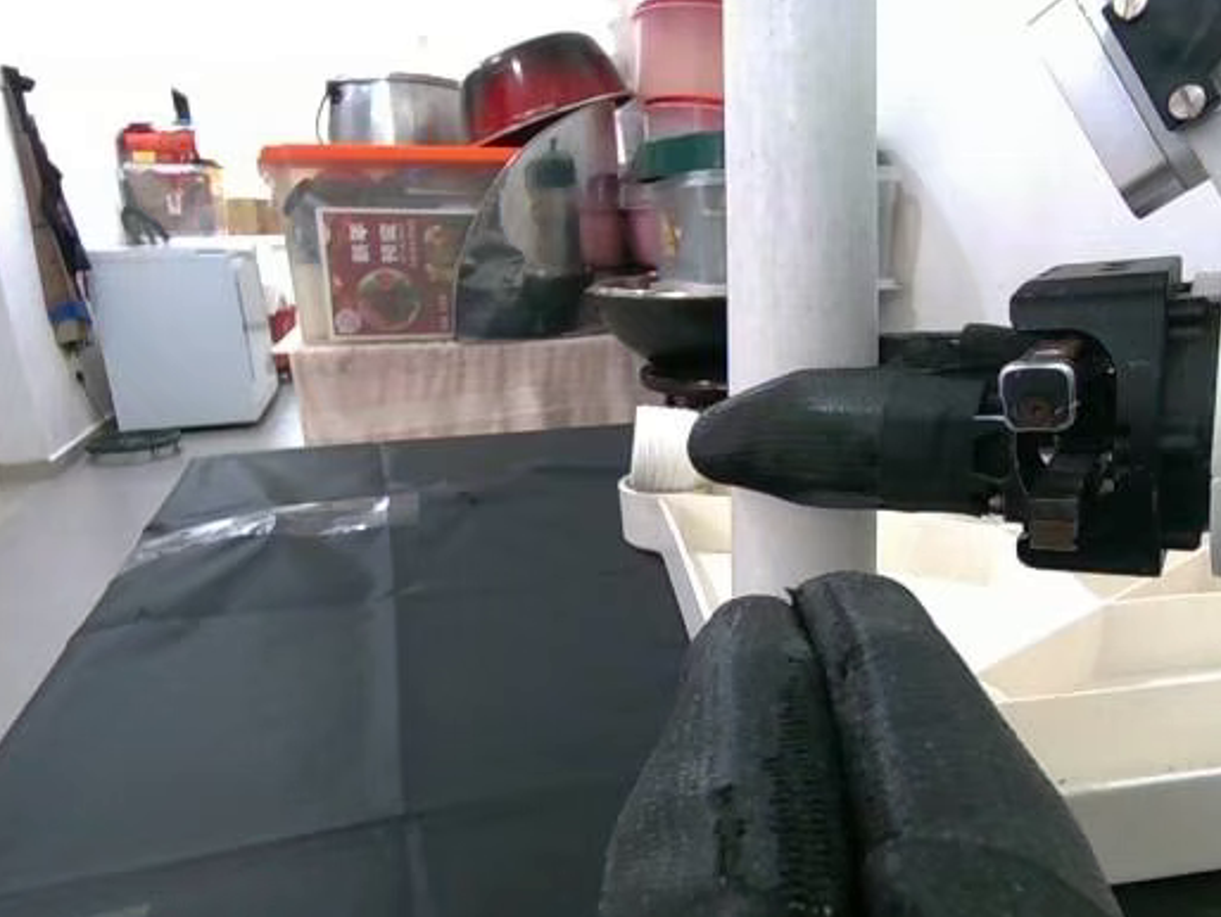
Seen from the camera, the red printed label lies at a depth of 1214 mm.
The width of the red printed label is 155 mm.
